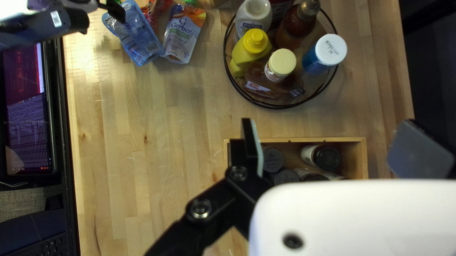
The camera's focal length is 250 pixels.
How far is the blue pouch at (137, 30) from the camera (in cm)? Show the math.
Real size ≈ 6.9 cm
Endpoints: (120, 41), (149, 24)
Size in the image = √((149 − 120)² + (41 − 24)²) = 34 px
Distance = focal length × real size / size in the image = 250 × 6.9 / 34 = 50.7 cm
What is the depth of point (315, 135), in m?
0.55
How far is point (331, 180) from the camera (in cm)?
44.9
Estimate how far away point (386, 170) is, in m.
0.55
